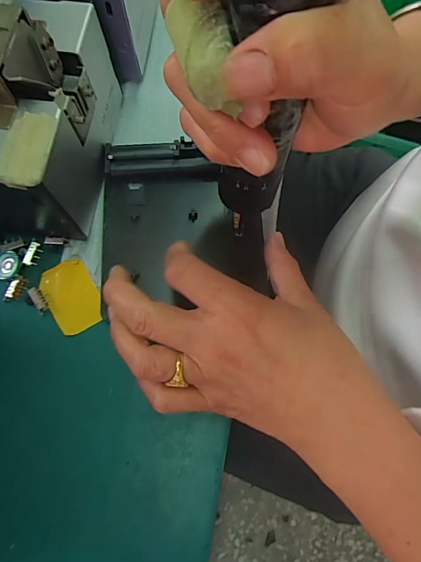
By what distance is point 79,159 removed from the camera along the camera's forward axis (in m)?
0.264

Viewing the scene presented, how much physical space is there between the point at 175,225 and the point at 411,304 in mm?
170

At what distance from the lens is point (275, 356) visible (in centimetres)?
19.3

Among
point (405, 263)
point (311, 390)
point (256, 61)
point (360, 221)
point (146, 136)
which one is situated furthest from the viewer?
point (360, 221)

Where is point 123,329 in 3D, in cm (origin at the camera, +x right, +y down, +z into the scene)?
(-4.9, 2.8, 21.7)

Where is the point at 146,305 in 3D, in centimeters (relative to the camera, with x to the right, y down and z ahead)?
(-3.5, 1.3, 20.8)

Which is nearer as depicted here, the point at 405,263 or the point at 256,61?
the point at 256,61

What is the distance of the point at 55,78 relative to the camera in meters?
0.216

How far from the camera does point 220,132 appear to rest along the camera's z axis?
6.03 inches

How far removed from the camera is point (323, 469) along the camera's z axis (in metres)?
0.195

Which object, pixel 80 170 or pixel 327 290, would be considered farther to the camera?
pixel 327 290

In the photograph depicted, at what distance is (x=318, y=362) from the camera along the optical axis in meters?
0.191

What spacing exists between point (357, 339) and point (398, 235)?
8.7cm

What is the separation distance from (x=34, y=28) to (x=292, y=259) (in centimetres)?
19.6

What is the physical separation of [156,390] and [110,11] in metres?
0.242

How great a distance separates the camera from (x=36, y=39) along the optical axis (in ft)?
0.678

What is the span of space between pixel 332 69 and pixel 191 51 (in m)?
0.049

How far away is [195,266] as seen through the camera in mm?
207

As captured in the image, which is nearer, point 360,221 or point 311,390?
point 311,390

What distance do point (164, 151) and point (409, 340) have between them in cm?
21.3

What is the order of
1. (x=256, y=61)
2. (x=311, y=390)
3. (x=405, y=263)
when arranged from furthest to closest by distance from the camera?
1. (x=405, y=263)
2. (x=311, y=390)
3. (x=256, y=61)

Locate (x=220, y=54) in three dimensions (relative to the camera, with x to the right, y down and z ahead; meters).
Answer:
(0.004, -0.077, 0.130)

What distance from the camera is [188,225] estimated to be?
276mm
